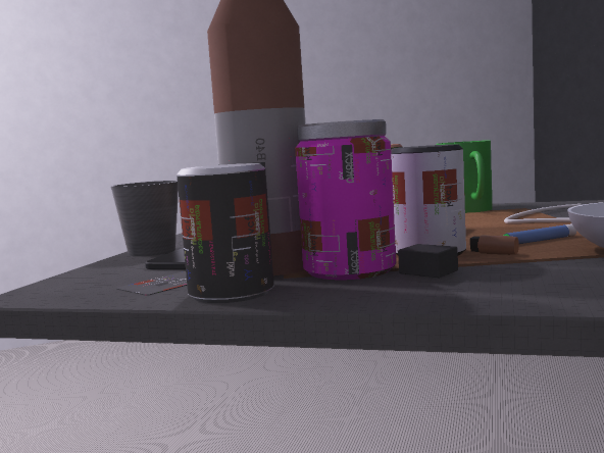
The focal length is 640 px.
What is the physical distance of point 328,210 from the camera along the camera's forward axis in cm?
55.0

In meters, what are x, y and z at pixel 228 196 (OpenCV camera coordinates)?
(-0.059, -0.024, 0.504)

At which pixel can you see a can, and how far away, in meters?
[225, 232], 0.507 meters

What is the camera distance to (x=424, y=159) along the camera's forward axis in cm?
60.6

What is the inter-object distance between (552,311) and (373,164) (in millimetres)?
194

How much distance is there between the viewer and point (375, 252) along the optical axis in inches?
21.92

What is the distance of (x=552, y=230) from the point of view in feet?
2.23

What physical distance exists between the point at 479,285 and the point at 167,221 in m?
0.40

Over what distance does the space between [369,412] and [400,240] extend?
64.81 inches

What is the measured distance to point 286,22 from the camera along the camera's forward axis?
0.58 meters

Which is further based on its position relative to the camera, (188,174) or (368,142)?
(368,142)

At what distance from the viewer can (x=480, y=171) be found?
903 mm

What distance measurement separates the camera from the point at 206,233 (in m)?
0.51

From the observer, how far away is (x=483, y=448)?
186.1cm

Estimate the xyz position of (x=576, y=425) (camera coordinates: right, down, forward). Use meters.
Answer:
(0.851, 0.618, 1.957)

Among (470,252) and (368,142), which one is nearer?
(368,142)

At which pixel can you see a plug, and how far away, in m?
(495, 245), 0.619 m

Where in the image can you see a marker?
[544, 234]

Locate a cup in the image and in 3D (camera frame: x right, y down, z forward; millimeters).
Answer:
[148, 216], at (-183, -12, 759)

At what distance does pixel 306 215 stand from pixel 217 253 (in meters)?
0.10

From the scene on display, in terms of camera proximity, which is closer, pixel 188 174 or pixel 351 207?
pixel 188 174
